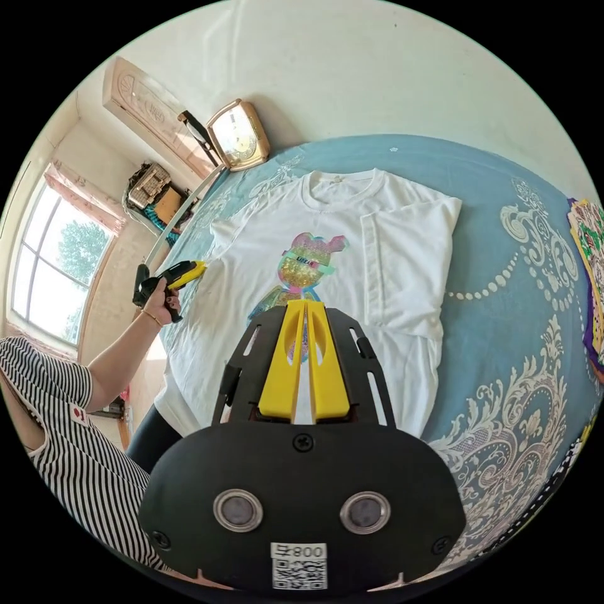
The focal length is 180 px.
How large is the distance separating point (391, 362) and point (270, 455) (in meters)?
0.226

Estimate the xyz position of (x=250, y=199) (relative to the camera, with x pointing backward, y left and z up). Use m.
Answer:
(-0.622, 0.224, 0.436)

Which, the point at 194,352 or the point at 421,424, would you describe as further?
the point at 194,352

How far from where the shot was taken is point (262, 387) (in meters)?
0.066

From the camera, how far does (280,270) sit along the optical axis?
1.259 feet

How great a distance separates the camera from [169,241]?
7.466 feet

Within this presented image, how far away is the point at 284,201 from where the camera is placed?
487 millimetres

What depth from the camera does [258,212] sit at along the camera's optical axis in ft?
1.736

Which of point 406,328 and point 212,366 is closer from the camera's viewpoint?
point 406,328

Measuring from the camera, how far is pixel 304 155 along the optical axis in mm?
579

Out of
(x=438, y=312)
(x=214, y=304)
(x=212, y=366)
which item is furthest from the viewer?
(x=214, y=304)

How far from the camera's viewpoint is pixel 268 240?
17.57 inches

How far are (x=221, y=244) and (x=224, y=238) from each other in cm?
2.3

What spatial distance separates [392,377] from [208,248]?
72.5 centimetres

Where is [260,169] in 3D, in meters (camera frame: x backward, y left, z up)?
(-0.728, 0.227, 0.704)

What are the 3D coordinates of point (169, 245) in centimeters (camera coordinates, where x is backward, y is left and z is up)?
(-245.3, 238.7, 108.9)

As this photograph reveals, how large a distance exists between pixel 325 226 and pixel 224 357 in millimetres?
373

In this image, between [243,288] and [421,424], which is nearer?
[421,424]

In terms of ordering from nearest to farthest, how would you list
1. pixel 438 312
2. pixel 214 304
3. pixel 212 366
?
pixel 438 312 < pixel 212 366 < pixel 214 304

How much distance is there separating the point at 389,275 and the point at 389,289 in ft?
0.084

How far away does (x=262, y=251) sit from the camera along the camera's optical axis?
441 mm

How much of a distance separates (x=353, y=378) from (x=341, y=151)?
720 mm

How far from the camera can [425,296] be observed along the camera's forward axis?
0.231m
